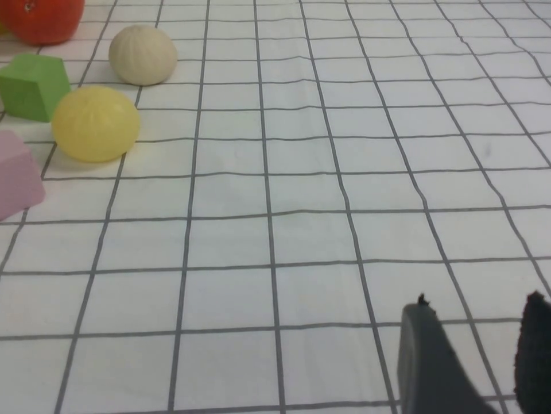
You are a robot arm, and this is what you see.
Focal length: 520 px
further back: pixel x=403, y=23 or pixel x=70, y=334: pixel x=403, y=23
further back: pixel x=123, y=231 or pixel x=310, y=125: pixel x=310, y=125
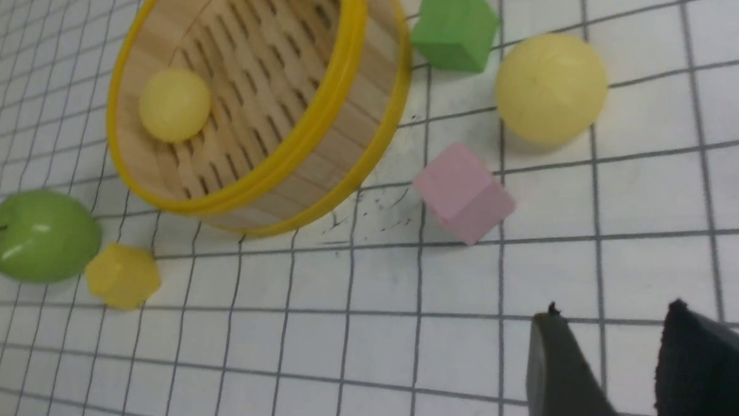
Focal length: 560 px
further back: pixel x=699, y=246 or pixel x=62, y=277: pixel x=62, y=277
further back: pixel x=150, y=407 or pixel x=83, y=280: pixel x=83, y=280
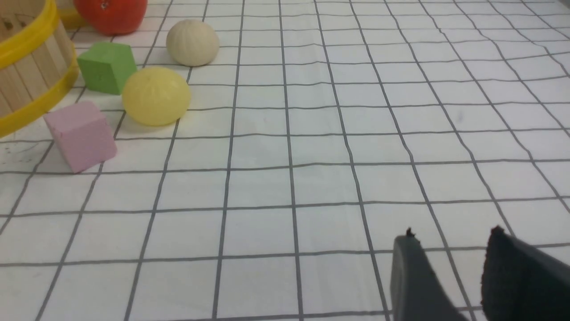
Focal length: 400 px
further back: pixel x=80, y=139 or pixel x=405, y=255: pixel x=80, y=139
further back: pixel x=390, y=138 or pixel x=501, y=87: pixel x=501, y=87
